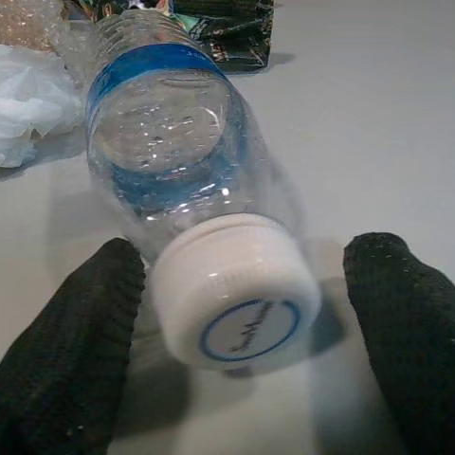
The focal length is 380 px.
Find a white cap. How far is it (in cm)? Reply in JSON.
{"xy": [233, 288], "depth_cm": 6.7}
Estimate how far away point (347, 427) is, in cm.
8.3
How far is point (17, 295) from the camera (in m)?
0.114
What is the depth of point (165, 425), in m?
0.085
